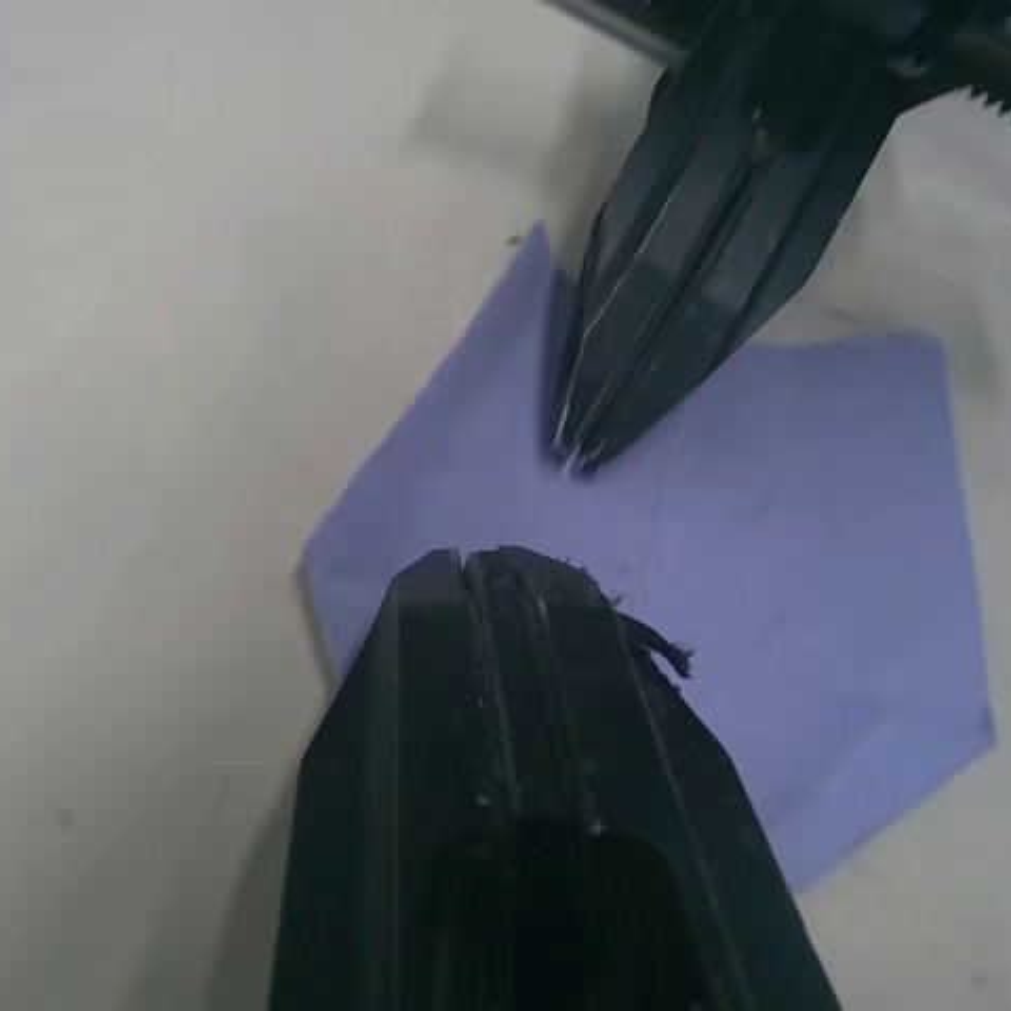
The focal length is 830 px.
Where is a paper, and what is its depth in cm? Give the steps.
Position in the image: (782, 527)
Edges: (417, 400), (983, 671)
Size in the image = sqrt((983 - 417)^2 + (671 - 400)^2) = 628 px
Real size ≈ 8.7 cm
Distance = focal length * real size / size in the image = 830 * 8.7 / 628 = 11.5 cm
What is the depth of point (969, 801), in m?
0.102
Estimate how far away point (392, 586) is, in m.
0.081
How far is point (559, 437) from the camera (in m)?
0.117
